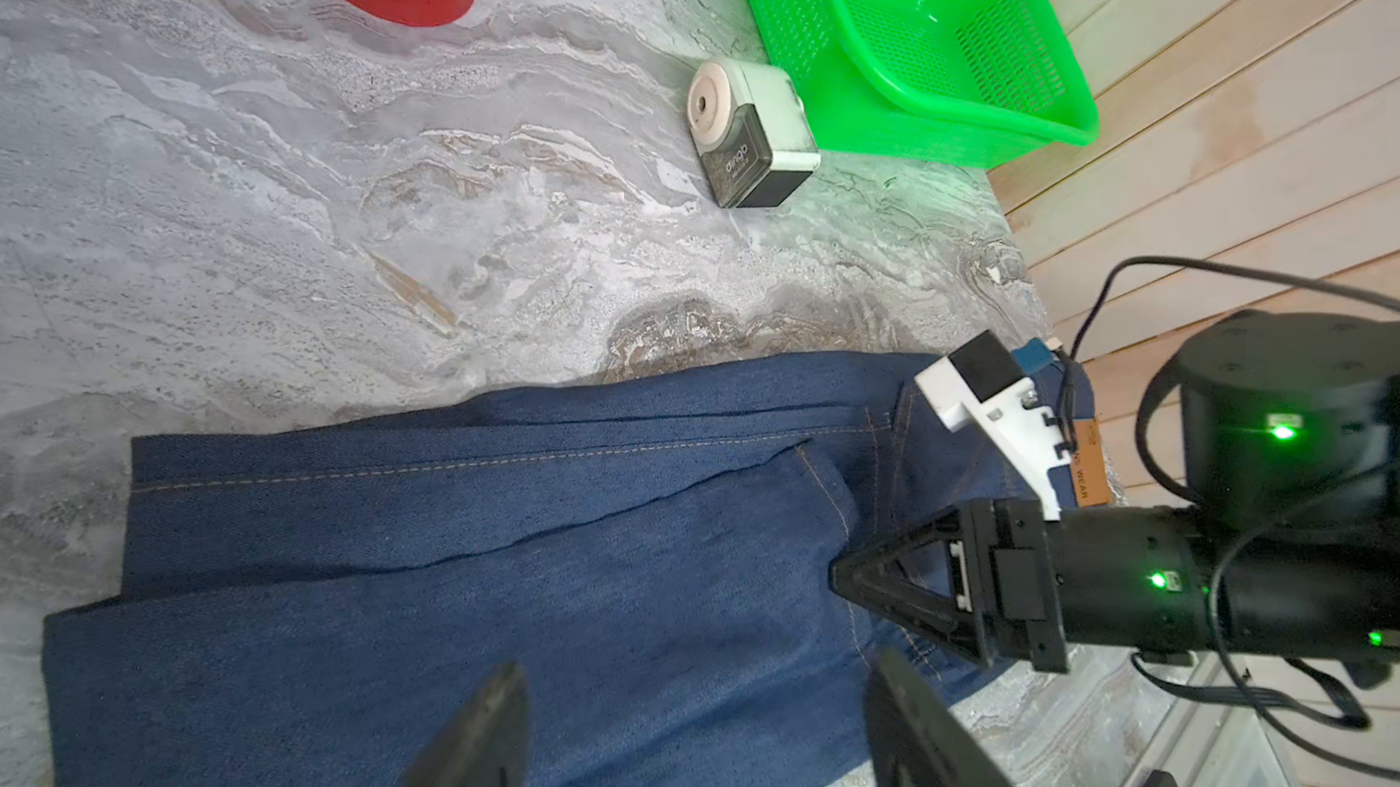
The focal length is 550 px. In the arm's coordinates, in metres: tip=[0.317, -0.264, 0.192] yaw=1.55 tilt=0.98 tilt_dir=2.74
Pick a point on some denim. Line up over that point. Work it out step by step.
Denim: at (442, 560)
Where the gripper would land: (505, 647)
Offset right in the image ≈ -0.032 m
Offset up in the image ≈ 0.031 m
Image right, in the arm's axes = (cos(yaw), sin(yaw)) = (cos(1.55), sin(1.55)) = (0.021, 1.000)
Image up, in the arm's axes = (-sin(yaw), cos(yaw)) = (-1.000, 0.021)
Move = offset right × image right + offset up × image up = -0.032 × (0.021, 1.000) + 0.031 × (-1.000, 0.021) = (-0.032, -0.031) m
Goal = tip + move = (0.317, -0.264) + (-0.032, -0.031) = (0.285, -0.295) m
Distance to move = √((-0.032)² + (-0.031)²) = 0.045 m
Lined up before the move (within 0.02 m)? 0.045 ≥ 0.02, so no
